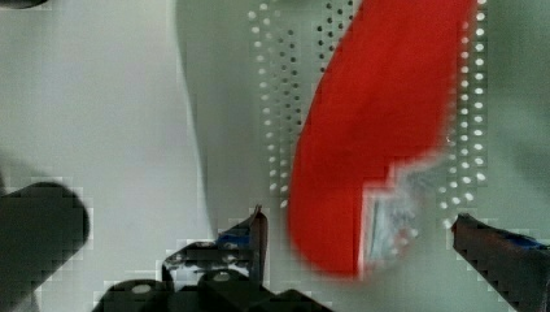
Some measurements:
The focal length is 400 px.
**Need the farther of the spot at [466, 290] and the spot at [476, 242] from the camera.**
The spot at [466, 290]

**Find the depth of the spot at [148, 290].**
3.6 inches

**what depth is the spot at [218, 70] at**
10.4 inches

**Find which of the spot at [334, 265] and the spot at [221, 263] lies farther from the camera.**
The spot at [334, 265]

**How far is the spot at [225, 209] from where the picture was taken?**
9.9 inches

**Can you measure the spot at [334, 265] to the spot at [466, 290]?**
3.6 inches

